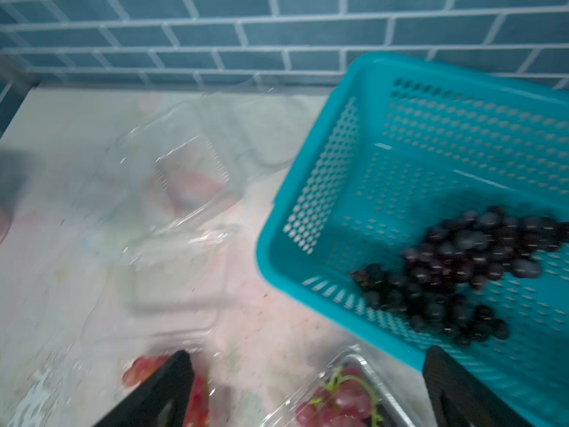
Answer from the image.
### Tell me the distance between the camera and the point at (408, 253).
Approximately 0.267 meters.

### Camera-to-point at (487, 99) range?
That's 0.237 meters.

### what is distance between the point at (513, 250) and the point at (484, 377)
I'd say 0.124 meters.

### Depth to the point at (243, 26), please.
0.377 meters from the camera.

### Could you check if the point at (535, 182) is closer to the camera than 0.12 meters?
no

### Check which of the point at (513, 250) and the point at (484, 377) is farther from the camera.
The point at (513, 250) is the farther one.

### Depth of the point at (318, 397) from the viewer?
Roughly 0.220 meters.

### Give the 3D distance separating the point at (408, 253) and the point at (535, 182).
Roughly 0.173 meters in a straight line.

